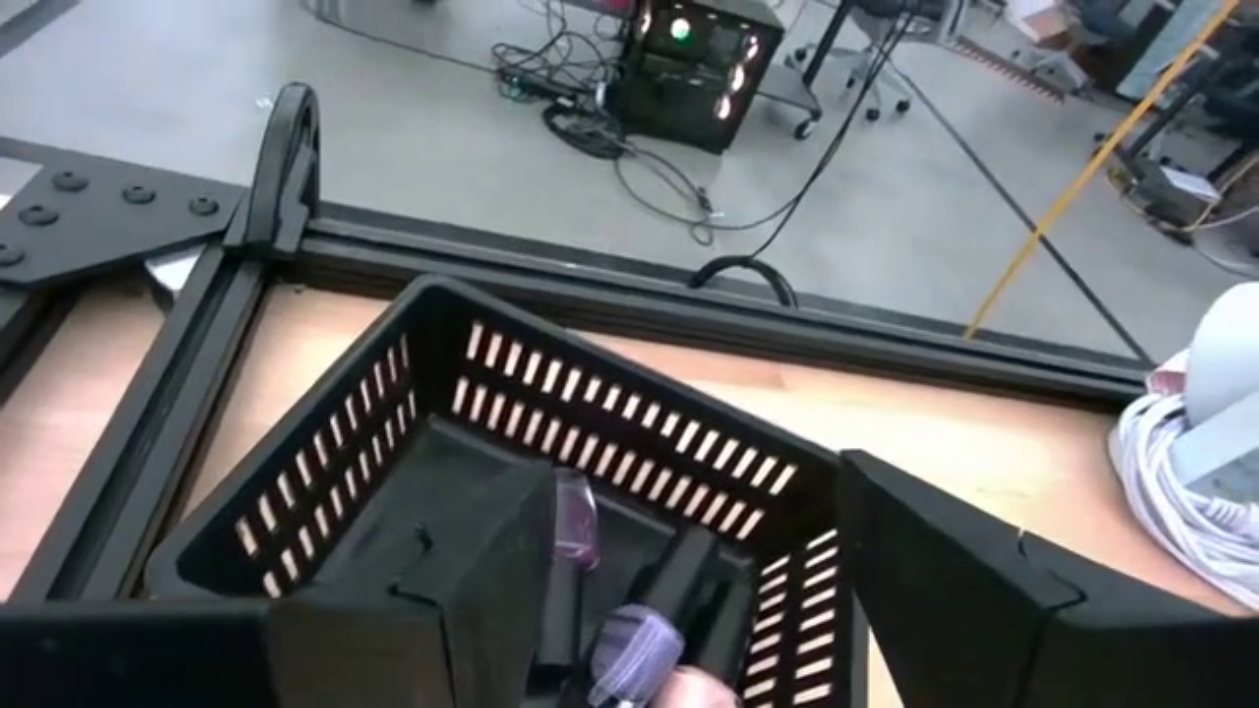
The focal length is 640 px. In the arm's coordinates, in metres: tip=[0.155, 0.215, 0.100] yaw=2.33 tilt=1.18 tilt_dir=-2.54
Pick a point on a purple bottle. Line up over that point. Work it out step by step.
Purple bottle: pixel (634, 646)
Spot straight below the gripper: (551, 667)
Offset right in the image ≈ 0.021 m
Offset up in the image ≈ 0.006 m
Image right, in the arm's axes = (cos(yaw), sin(yaw)) = (cos(2.33), sin(2.33)) = (-0.688, 0.725)
Image up, in the arm's axes = (-sin(yaw), cos(yaw)) = (-0.725, -0.688)
Move = offset right × image right + offset up × image up = 0.021 × (-0.688, 0.725) + 0.006 × (-0.725, -0.688) = (-0.019, 0.011) m
New position = tip + move = (0.155, 0.215) + (-0.019, 0.011) = (0.136, 0.226) m
Distance to move = √((-0.019)² + 0.011²) = 0.022 m
Lined up to begin with (within 0.02 m)? 0.022 ≥ 0.02, so no
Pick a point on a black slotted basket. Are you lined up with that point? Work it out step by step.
Black slotted basket: pixel (494, 396)
Spot straight below the gripper: (551, 667)
Offset right in the image ≈ -0.030 m
Offset up in the image ≈ 0.085 m
Image right, in the arm's axes = (cos(yaw), sin(yaw)) = (cos(2.33), sin(2.33)) = (-0.688, 0.725)
Image up, in the arm's axes = (-sin(yaw), cos(yaw)) = (-0.725, -0.688)
Move = offset right × image right + offset up × image up = -0.030 × (-0.688, 0.725) + 0.085 × (-0.725, -0.688) = (-0.041, -0.080) m
New position = tip + move = (0.155, 0.215) + (-0.041, -0.080) = (0.114, 0.135) m
Distance to move = √((-0.041)² + (-0.080)²) = 0.090 m
Lined up (within 0.02 m)? 0.090 ≥ 0.02, so no
